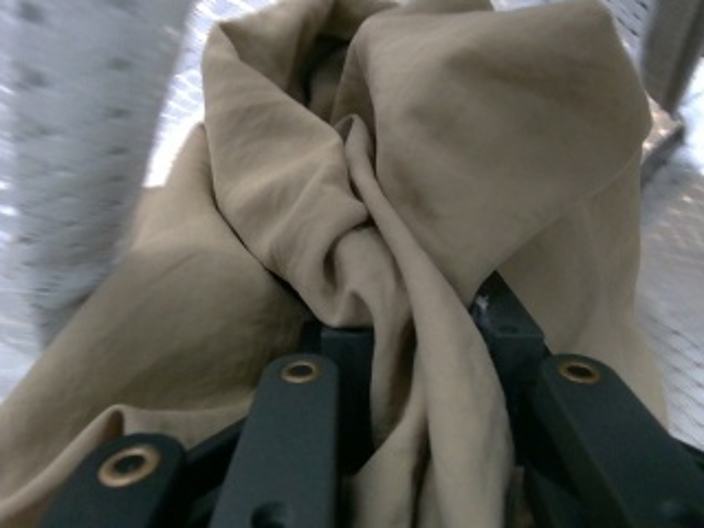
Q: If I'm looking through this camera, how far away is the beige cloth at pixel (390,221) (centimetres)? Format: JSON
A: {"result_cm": 8}
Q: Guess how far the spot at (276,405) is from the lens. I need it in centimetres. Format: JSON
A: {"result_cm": 6}
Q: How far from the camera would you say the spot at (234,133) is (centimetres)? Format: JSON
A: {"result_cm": 10}
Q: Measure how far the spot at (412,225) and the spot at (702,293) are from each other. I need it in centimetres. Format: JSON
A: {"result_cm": 20}
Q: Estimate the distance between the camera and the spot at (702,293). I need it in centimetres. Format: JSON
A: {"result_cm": 21}
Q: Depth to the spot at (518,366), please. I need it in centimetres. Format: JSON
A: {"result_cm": 7}
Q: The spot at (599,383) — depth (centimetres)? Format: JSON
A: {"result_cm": 7}
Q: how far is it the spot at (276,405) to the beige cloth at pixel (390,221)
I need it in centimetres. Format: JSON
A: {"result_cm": 3}
